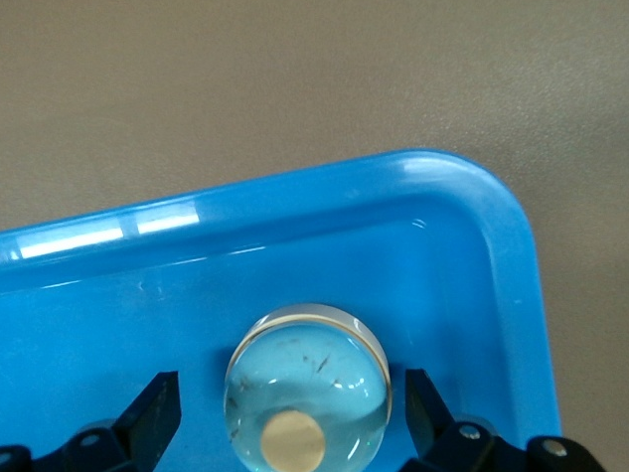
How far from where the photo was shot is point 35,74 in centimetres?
16.1

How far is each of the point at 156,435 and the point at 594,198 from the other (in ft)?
0.584

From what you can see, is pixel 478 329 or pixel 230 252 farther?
pixel 230 252

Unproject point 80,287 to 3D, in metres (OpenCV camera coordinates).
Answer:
(-0.100, 0.022, 0.165)

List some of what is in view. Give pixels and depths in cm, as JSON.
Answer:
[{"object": "pale blue bell", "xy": [307, 393], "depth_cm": 12.0}]

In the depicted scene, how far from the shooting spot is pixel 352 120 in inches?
5.86

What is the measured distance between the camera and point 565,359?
148mm

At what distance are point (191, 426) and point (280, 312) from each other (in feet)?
0.226

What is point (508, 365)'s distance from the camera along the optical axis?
11.9 cm

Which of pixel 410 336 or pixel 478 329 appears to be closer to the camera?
pixel 478 329

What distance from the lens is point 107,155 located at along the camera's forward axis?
161 millimetres

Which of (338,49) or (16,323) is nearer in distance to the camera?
(338,49)

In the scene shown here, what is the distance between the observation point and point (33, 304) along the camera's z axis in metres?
0.168

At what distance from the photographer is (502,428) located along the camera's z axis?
0.129 m

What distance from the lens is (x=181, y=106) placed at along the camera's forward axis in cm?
15.5

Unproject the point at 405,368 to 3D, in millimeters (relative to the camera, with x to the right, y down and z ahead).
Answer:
(36, 53, 152)

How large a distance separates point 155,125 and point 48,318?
0.097 metres

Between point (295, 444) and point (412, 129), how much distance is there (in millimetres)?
117
